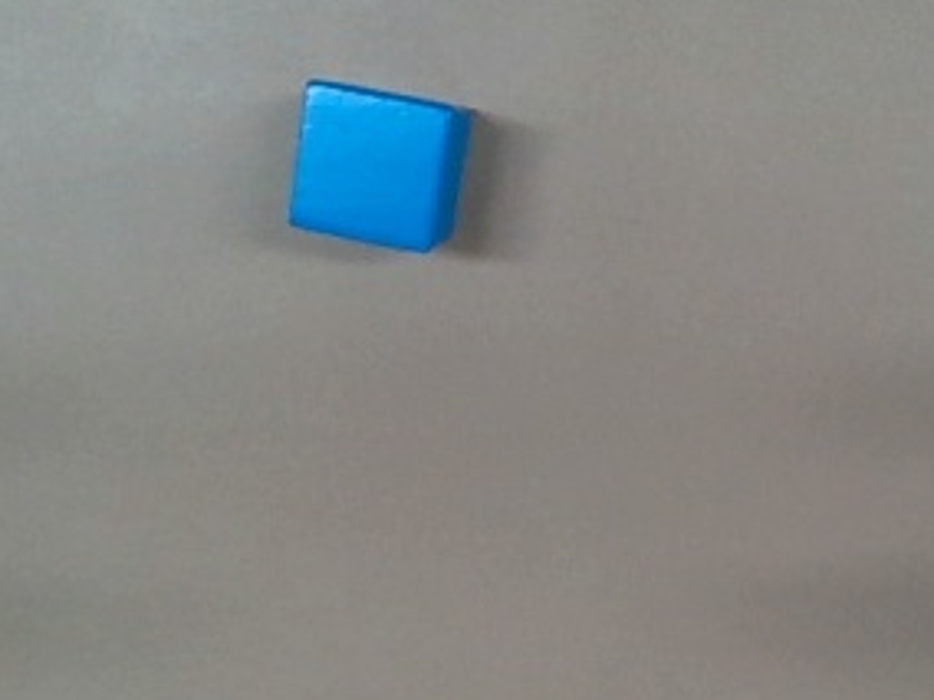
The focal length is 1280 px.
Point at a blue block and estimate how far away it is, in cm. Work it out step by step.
Location: (379, 156)
Edges: (301, 154), (460, 180)
Size in the image = sqrt((460 - 301)^2 + (180 - 154)^2) = 161 px
Physical size ≈ 5.3 cm
Distance = focal length * physical size / size in the image = 1280 * 5.3 / 161 = 42.1 cm
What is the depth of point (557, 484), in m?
0.50
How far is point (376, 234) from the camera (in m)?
0.43
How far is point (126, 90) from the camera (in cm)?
46.6
